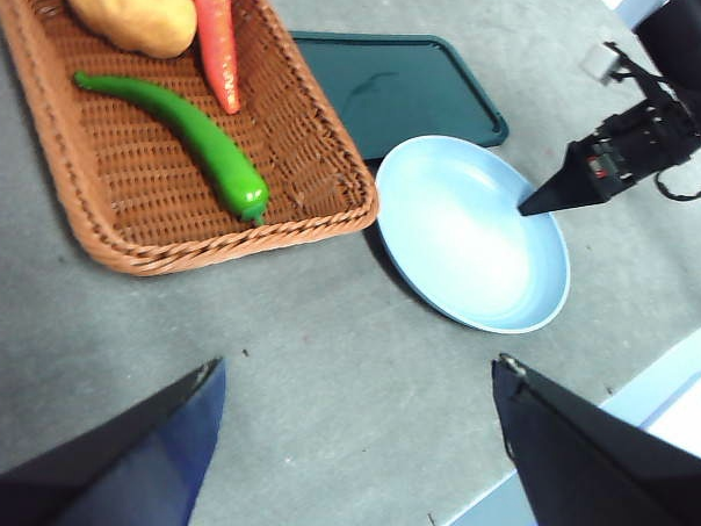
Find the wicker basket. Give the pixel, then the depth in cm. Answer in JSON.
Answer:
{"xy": [121, 249], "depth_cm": 27.3}

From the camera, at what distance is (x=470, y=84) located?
1.998 ft

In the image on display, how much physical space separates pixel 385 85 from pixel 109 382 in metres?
0.391

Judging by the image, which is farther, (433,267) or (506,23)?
(506,23)

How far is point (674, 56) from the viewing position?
1.238 ft

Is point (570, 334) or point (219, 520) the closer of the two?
point (219, 520)

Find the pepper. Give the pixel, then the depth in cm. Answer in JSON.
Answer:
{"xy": [190, 132], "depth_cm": 36.7}

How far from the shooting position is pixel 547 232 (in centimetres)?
51.2

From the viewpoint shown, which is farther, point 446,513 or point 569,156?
point 569,156

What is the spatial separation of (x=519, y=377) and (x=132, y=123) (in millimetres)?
355

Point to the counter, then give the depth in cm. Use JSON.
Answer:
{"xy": [330, 382], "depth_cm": 35.3}

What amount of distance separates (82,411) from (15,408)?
1.23 inches

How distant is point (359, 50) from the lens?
1.826 ft

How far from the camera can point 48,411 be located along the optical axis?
0.919ft

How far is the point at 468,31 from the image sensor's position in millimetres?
680

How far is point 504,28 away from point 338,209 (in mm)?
484

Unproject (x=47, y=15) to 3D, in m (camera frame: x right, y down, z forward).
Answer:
(-0.224, -0.183, 0.396)

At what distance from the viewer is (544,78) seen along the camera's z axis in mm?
701

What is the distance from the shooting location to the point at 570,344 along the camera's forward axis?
466 millimetres

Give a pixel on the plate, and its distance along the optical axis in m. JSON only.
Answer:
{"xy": [475, 237], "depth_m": 0.484}

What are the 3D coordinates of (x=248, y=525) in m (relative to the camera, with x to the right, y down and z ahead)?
(-0.056, 0.144, 0.291)
